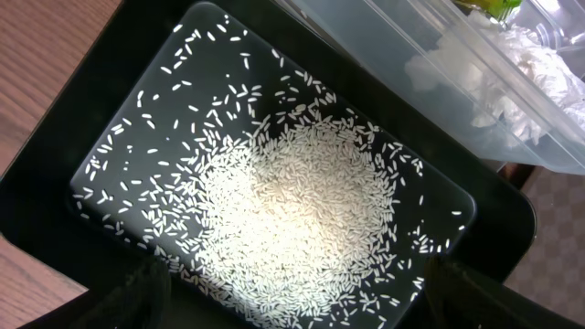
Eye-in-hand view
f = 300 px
jaw tip to the black tray at (x=39, y=227) distance	167 mm
